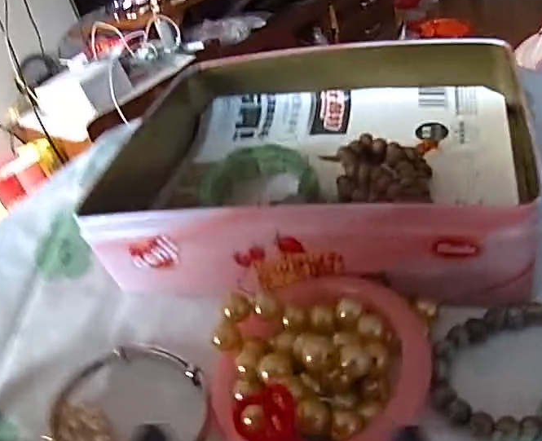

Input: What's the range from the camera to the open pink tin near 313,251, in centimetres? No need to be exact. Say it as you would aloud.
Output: Eighteen centimetres.
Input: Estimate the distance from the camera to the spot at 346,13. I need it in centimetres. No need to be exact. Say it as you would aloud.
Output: One hundred seventy centimetres.
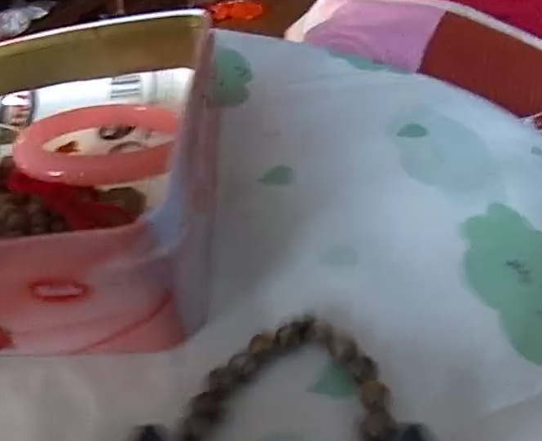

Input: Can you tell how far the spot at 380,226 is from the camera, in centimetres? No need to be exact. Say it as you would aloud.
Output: Seventeen centimetres.
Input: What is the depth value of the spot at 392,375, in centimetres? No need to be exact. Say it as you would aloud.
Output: Thirteen centimetres.
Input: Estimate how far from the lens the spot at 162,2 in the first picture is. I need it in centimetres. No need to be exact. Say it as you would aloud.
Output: One hundred twenty-six centimetres.
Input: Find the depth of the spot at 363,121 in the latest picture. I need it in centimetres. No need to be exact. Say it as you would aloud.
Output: Twenty-two centimetres.
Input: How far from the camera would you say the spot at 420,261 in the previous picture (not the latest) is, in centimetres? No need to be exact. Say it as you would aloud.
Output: Seventeen centimetres.
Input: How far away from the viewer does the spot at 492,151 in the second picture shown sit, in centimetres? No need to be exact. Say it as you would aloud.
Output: Nineteen centimetres.
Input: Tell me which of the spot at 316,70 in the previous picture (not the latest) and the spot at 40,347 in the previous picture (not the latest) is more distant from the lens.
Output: The spot at 316,70 in the previous picture (not the latest).
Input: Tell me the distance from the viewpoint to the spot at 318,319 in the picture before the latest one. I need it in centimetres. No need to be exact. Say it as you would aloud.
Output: Seventeen centimetres.
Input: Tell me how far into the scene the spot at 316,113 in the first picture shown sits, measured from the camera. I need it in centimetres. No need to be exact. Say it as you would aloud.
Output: Thirty centimetres.
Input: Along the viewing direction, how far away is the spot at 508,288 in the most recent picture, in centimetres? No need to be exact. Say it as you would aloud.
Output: Fourteen centimetres.
